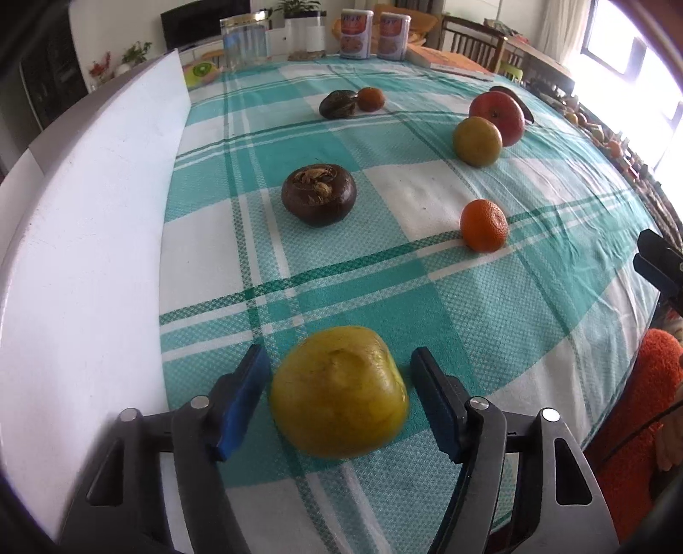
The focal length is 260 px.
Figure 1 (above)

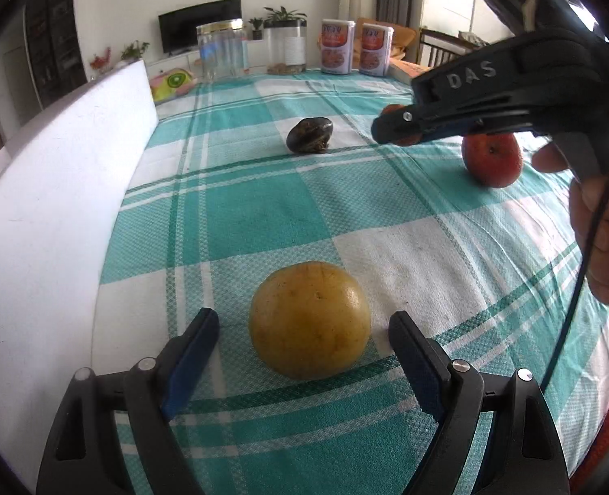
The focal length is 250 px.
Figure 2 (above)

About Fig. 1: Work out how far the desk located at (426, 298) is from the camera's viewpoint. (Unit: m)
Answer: 0.136 m
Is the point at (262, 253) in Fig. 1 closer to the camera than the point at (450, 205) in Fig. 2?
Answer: yes
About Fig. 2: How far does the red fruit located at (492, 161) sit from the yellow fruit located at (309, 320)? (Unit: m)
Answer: 0.210 m
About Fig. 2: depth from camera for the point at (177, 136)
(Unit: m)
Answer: 0.236 m
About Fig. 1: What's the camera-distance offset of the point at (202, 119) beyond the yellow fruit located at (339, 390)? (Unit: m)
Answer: 0.164 m
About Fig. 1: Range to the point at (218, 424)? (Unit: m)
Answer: 0.065 m
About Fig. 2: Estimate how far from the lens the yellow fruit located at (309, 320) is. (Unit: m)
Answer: 0.076 m
